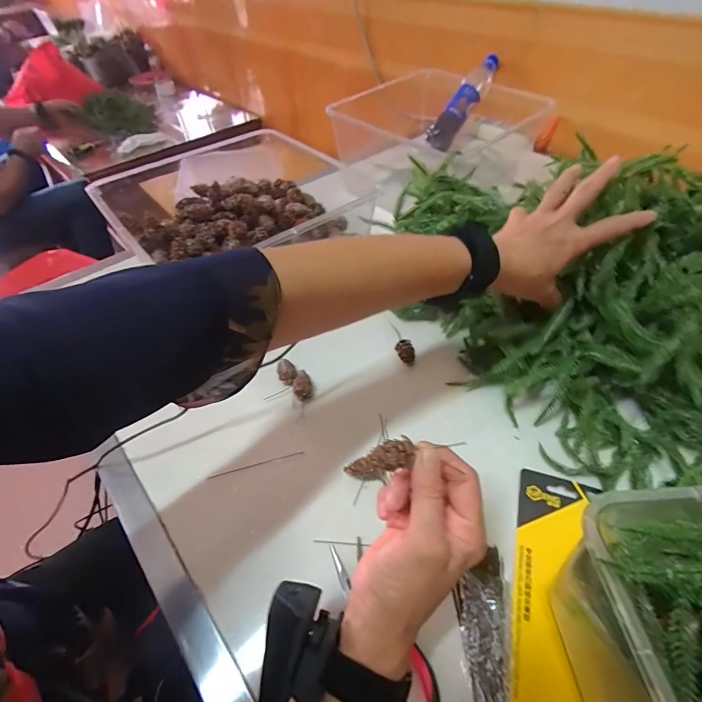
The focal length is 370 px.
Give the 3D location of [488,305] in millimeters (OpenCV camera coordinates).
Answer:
(170, -56, 463)

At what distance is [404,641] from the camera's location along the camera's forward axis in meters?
0.221

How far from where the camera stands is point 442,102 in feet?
2.810

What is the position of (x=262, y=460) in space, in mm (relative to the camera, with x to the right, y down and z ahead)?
(-94, 117, 397)

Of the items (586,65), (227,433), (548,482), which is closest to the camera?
(548,482)

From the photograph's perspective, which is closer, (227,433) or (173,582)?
(173,582)

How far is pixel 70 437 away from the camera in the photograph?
0.686ft

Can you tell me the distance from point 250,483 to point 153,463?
10.9 cm

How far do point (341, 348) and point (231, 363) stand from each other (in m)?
0.241

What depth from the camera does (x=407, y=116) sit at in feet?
2.837

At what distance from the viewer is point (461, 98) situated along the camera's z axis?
841 mm

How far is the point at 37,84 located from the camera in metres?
1.563

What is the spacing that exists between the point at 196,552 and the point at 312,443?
146mm

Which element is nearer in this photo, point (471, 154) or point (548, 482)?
point (548, 482)

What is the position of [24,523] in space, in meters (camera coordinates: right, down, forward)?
(-0.478, 0.252, 0.547)

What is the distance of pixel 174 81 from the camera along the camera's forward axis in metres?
2.004

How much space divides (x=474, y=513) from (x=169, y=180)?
169.6 cm

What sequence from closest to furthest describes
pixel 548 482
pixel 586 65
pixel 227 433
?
pixel 548 482 → pixel 227 433 → pixel 586 65

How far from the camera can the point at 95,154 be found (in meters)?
1.450

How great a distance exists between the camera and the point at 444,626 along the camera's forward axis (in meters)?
0.301

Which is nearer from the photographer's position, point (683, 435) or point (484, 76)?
point (683, 435)

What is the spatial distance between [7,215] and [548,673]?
1.834m

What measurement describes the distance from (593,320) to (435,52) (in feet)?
3.220
